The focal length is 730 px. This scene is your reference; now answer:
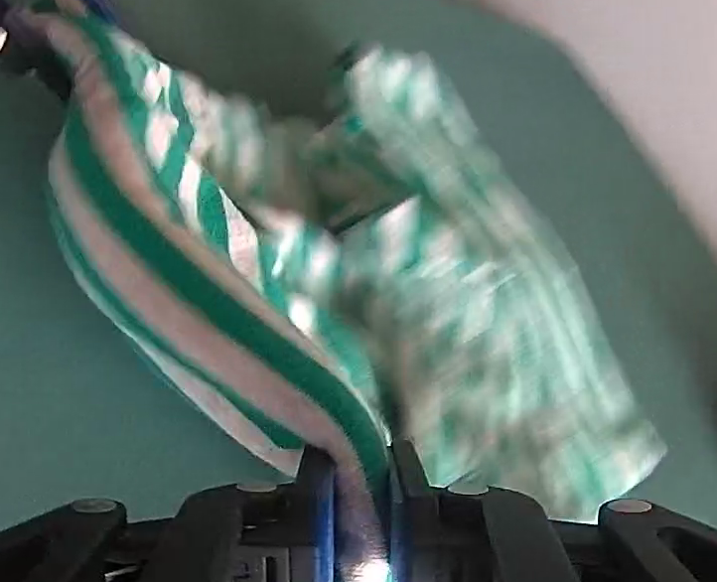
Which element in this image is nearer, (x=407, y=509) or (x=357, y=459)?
(x=407, y=509)

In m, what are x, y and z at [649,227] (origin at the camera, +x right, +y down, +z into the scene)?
(0.258, -0.055, 0.621)

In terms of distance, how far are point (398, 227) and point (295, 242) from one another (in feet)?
0.125

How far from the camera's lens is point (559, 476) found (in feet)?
0.842

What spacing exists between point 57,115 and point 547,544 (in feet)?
0.901

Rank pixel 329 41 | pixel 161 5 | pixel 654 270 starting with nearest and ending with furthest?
pixel 161 5 < pixel 329 41 < pixel 654 270

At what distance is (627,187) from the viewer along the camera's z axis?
25.59 inches

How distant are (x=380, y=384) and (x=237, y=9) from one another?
28.5cm

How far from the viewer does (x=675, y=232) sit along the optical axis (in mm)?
661

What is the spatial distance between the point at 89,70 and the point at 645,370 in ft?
1.302

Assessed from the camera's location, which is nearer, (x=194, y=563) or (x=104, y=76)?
(x=194, y=563)

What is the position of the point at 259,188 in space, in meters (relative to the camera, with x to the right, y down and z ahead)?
(-0.041, -0.043, 0.305)

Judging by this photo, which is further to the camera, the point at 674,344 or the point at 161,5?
the point at 674,344

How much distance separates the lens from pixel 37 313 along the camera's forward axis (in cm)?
23.1

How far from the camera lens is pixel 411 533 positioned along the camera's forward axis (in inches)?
3.74

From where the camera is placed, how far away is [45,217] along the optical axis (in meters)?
0.255

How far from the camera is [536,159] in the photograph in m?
0.559

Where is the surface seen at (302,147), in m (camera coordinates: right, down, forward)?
(-0.026, -0.065, 0.334)

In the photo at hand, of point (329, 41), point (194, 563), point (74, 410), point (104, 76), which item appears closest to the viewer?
point (194, 563)

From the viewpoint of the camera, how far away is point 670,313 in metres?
0.542

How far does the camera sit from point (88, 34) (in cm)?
19.3

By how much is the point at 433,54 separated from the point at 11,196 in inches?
15.66

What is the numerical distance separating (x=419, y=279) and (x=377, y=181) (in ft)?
0.197
